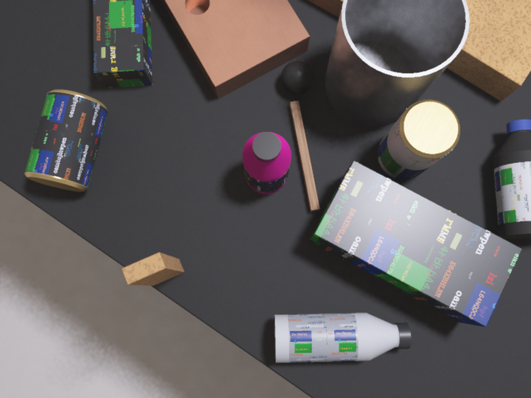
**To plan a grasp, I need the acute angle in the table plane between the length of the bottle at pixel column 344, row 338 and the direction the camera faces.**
89 degrees

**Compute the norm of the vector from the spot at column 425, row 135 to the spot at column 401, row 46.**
18.8 cm

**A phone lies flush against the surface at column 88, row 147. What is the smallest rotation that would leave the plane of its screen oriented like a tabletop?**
65 degrees

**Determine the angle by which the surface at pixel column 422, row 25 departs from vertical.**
1 degree

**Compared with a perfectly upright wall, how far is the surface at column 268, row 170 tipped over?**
29 degrees

